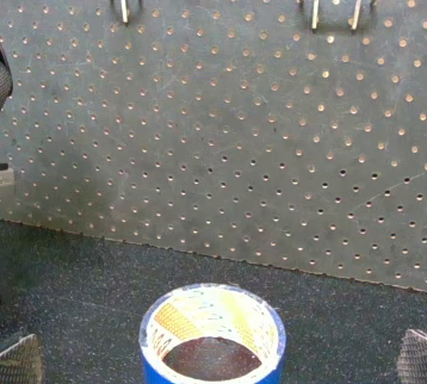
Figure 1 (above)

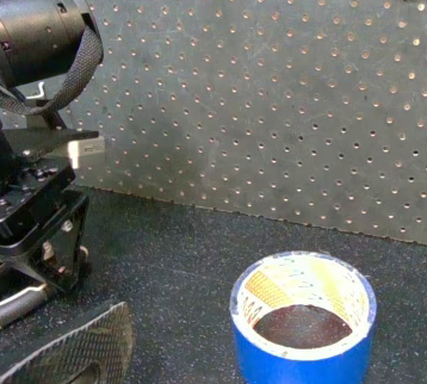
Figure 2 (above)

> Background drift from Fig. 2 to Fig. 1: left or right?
left
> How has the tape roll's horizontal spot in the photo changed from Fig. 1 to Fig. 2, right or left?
right
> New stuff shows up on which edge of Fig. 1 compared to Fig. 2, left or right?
right
